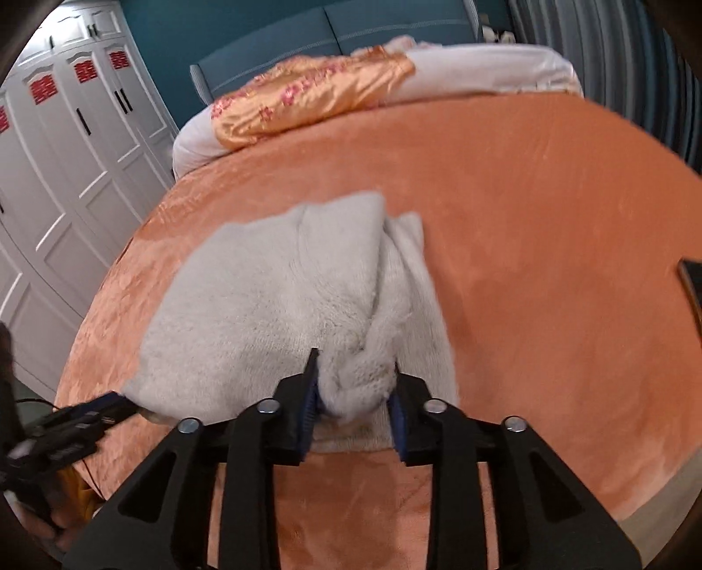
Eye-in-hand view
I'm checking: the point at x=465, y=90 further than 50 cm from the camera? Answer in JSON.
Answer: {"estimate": true}
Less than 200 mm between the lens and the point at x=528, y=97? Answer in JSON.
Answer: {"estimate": false}
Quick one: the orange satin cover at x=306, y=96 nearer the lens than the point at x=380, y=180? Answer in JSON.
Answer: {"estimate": false}
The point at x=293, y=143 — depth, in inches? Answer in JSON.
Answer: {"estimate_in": 27}
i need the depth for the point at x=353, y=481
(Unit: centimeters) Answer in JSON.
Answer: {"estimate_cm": 15}
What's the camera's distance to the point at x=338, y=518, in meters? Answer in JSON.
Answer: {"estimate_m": 0.13}
